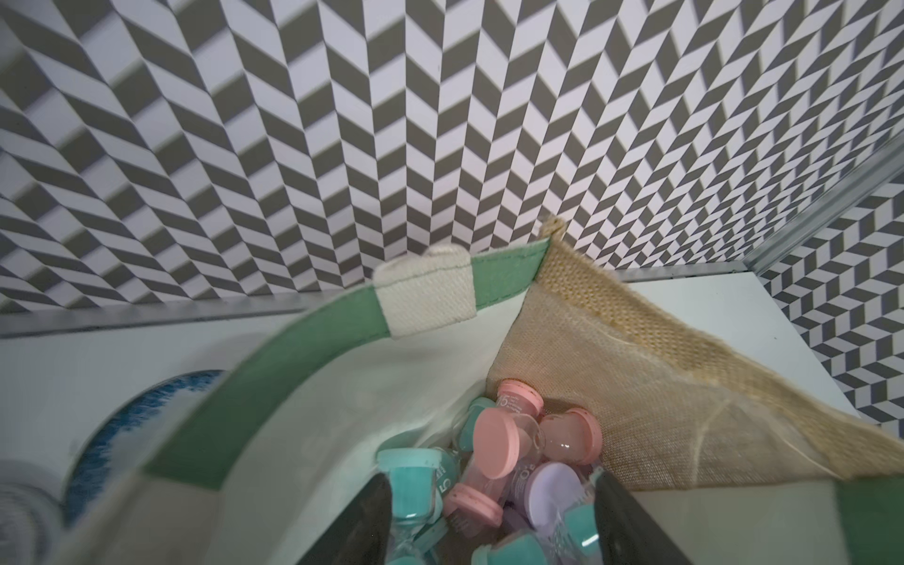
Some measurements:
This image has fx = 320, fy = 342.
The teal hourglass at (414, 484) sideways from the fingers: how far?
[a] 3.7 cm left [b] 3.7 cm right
[a] 3.7 cm left
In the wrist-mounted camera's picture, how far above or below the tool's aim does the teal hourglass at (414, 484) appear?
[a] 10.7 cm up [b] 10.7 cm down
[b] 10.7 cm down
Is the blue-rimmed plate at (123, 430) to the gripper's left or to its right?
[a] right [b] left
[b] left
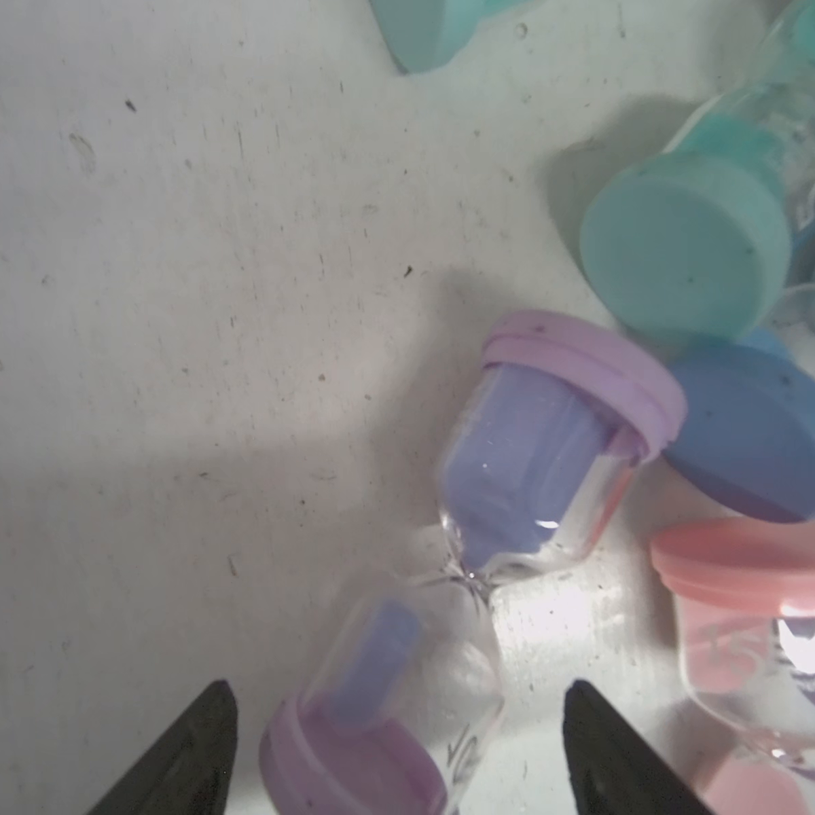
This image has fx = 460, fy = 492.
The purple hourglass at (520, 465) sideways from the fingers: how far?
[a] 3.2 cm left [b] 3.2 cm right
[b] 3.2 cm right
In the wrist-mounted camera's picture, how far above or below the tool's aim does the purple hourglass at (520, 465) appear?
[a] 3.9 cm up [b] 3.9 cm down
[a] 3.9 cm up
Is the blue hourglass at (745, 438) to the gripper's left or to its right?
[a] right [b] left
[a] right
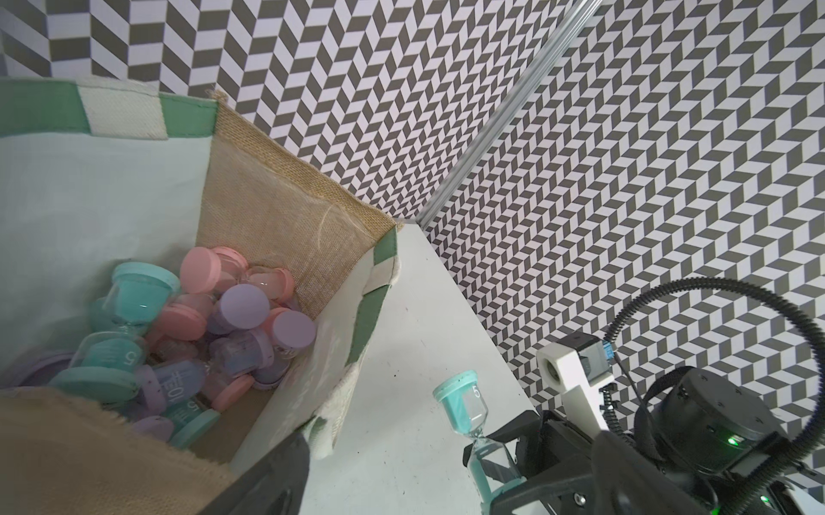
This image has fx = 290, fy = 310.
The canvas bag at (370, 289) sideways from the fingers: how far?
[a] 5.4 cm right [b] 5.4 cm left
[b] 5.4 cm left
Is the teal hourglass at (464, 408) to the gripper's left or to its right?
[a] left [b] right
[b] right
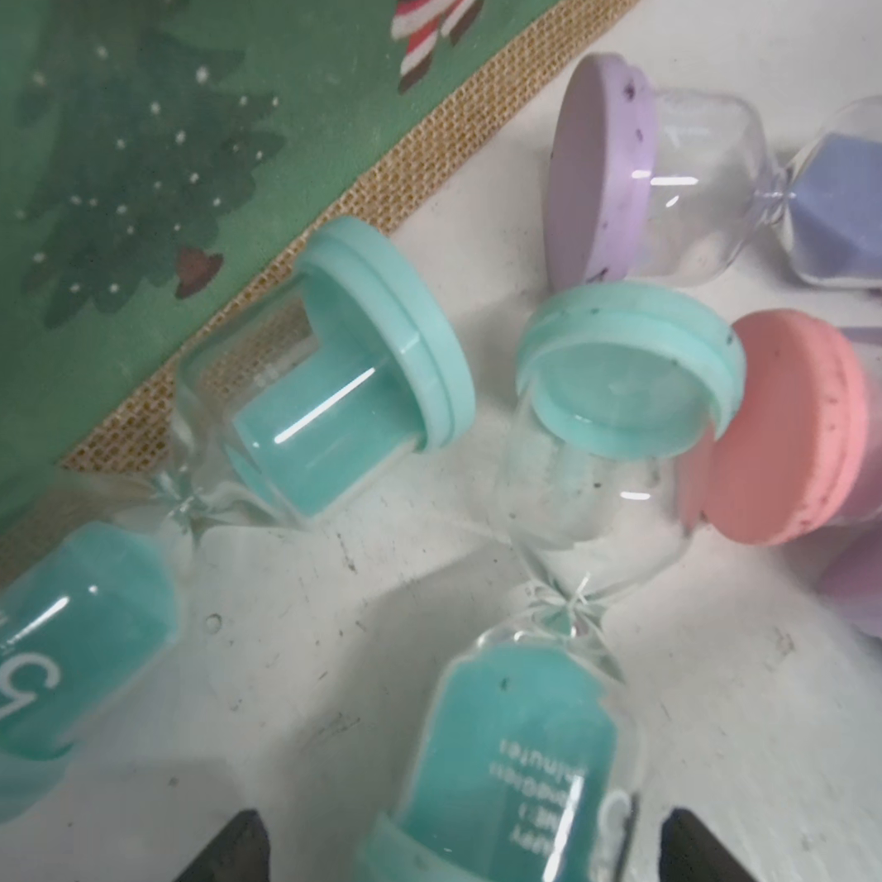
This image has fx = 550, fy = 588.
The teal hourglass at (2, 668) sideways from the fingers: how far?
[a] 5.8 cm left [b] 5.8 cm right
[a] 5.8 cm left
